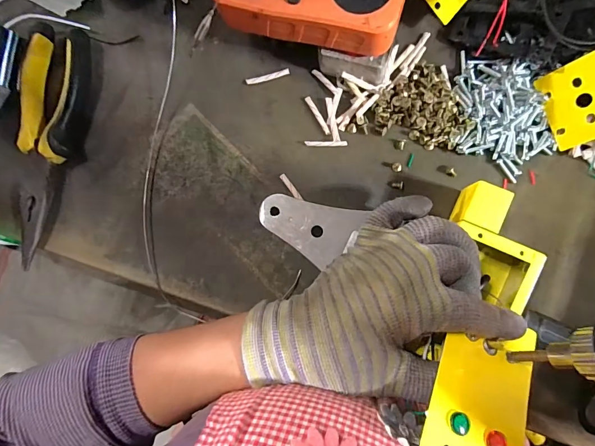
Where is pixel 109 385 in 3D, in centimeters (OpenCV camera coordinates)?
(-11.8, 10.3, 22.5)

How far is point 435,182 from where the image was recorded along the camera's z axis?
0.283 m

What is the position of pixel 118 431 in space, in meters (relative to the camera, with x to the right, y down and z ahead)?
(-0.114, 0.133, 0.226)

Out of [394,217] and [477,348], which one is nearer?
[477,348]

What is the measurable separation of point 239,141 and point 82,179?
136 millimetres

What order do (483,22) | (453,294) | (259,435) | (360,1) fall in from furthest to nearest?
1. (483,22)
2. (360,1)
3. (453,294)
4. (259,435)

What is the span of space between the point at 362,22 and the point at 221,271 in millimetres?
207

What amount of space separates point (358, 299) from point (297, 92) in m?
0.187

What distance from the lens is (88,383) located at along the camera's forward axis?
22.6 centimetres

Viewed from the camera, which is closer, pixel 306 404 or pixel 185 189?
pixel 306 404

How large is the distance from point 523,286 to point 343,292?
0.431ft

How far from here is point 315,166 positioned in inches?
11.50

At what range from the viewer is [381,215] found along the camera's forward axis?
239mm

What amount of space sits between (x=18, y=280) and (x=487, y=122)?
1.375 meters

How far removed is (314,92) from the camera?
0.972 feet

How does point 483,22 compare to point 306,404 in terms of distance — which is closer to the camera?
point 306,404

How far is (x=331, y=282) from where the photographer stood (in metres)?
0.218

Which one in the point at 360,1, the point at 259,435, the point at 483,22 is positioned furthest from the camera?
the point at 483,22

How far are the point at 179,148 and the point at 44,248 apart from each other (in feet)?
0.446

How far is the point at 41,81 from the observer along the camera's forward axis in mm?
305

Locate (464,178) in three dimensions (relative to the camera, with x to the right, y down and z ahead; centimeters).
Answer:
(13.6, -3.6, 28.1)

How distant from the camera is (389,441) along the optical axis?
17.8cm

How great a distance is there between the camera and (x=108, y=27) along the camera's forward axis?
311 mm
